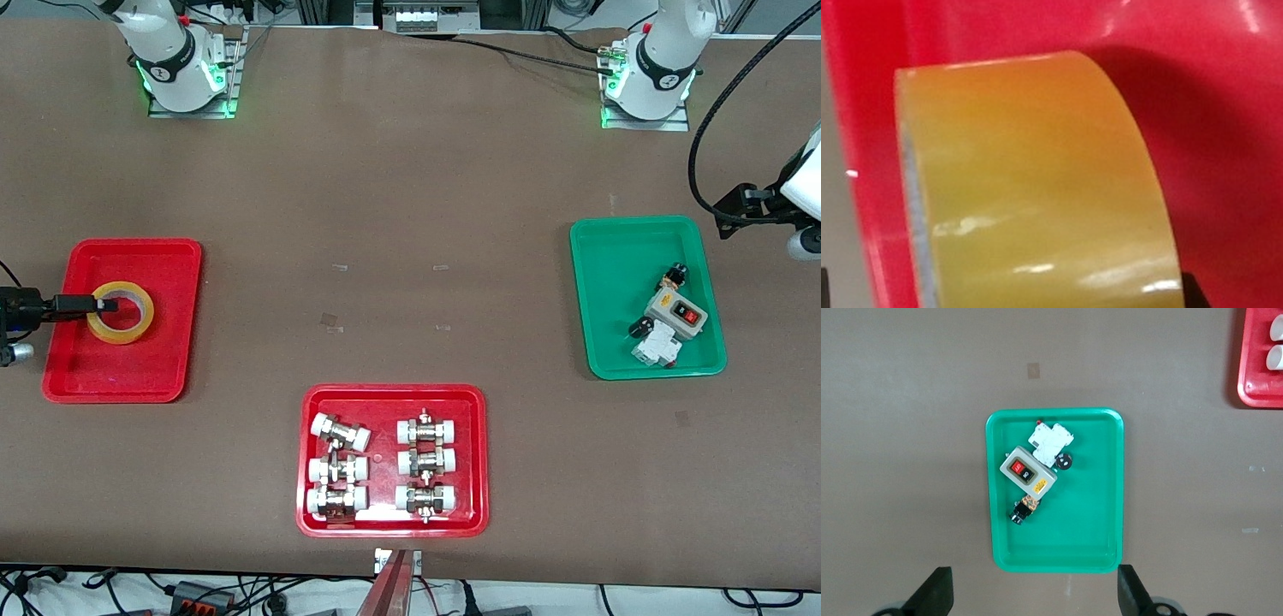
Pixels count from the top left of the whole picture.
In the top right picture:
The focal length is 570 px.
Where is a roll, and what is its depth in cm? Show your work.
Position in the image: (1037, 238)
Edges: (916, 263), (1170, 229)
Apparent size = √((1170 - 916)² + (263 - 229)²) = 256 px
Real size ≈ 5.2 cm
Distance from the camera = focal length × real size / apparent size = 570 × 5.2 / 256 = 11.6 cm
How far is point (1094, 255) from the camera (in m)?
0.113
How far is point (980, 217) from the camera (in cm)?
11.4
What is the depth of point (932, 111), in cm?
13.1
